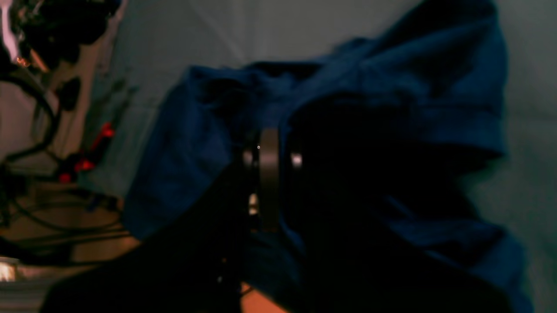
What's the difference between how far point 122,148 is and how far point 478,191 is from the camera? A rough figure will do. 322 mm
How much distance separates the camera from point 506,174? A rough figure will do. 133 mm
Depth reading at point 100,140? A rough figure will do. 514 mm
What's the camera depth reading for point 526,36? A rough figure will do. 130 mm
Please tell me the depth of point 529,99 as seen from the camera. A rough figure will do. 129 mm
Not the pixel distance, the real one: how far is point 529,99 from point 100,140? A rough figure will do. 650 mm
